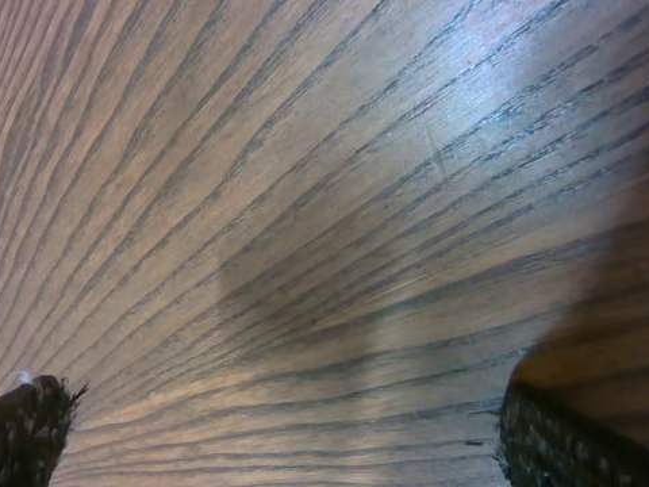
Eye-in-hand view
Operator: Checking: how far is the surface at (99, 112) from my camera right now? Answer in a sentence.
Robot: In this image, the depth of the surface at (99, 112) is roughly 0.13 m.
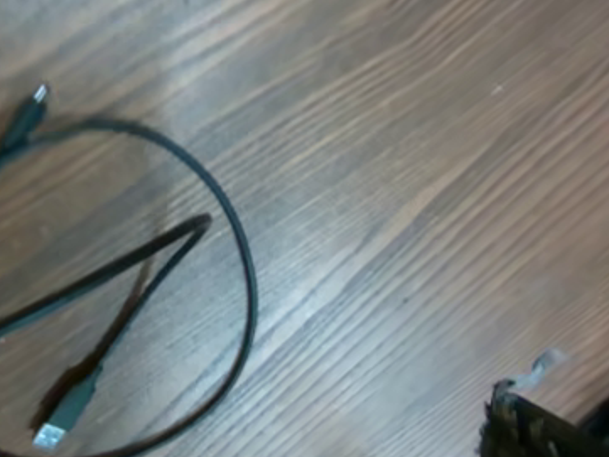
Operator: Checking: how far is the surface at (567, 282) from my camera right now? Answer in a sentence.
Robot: In this image, the depth of the surface at (567, 282) is roughly 0.35 m.
